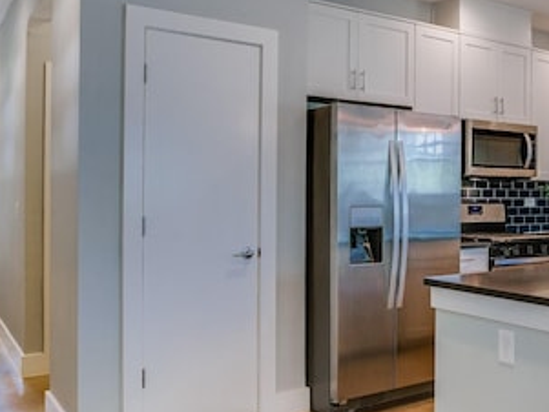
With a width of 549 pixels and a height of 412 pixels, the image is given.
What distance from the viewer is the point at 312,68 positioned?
158 inches

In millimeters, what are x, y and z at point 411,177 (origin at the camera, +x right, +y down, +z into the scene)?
(818, -168, 3792)

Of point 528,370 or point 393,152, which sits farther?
point 393,152

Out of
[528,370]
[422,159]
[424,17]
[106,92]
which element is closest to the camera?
[528,370]

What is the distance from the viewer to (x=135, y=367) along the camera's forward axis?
319cm

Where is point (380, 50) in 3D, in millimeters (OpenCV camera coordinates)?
(711, -1036, 4285)

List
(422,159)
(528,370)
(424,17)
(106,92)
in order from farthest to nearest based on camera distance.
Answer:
(424,17) > (422,159) > (106,92) > (528,370)

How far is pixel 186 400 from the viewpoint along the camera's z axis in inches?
132

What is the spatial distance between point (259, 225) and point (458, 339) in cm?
145

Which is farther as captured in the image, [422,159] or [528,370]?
[422,159]

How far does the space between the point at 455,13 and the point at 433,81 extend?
59cm

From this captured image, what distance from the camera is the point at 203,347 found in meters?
3.39

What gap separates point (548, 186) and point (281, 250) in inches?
124

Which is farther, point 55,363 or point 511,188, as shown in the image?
point 511,188

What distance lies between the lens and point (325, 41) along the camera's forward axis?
4042mm

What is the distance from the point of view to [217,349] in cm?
342

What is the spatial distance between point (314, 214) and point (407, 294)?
735 millimetres

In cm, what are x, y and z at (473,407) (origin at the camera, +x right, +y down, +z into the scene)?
(74, 75, 231)

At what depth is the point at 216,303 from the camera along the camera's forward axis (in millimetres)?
3427

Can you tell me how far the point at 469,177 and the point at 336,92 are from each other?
5.26ft

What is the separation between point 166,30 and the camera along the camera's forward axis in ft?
10.8

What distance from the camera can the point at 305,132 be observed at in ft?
12.1

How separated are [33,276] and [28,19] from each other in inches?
66.0
